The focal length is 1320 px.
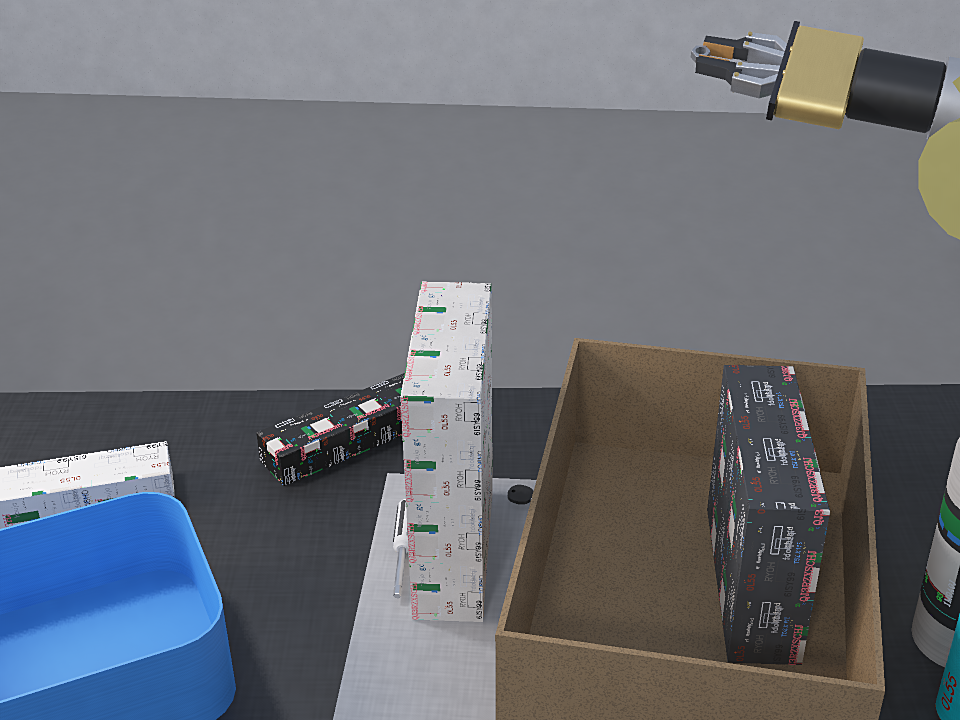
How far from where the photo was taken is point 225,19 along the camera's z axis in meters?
4.148

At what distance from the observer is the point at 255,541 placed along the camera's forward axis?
46.05 inches

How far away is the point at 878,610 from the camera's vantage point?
0.927 meters

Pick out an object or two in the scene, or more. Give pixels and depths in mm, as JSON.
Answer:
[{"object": "key", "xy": [520, 494], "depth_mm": 1214}, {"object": "screwdriver", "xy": [400, 545], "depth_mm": 1143}]

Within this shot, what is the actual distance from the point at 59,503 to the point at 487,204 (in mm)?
2584

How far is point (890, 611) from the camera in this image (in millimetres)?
1092

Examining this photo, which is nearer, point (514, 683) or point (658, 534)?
point (514, 683)

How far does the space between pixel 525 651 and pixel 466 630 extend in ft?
0.561

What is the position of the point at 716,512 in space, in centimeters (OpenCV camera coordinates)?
(20.2, 13.0, 112.9)

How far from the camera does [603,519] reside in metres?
1.185

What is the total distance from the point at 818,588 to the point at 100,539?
60.0cm

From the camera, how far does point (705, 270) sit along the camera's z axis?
3359 millimetres

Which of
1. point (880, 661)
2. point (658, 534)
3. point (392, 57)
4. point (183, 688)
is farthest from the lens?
point (392, 57)

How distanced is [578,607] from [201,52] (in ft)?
11.408

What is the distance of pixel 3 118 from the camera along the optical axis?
4.177m

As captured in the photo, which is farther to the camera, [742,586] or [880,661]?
[742,586]

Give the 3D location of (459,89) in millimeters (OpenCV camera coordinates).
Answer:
(-65, -861, 4209)

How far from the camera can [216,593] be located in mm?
994
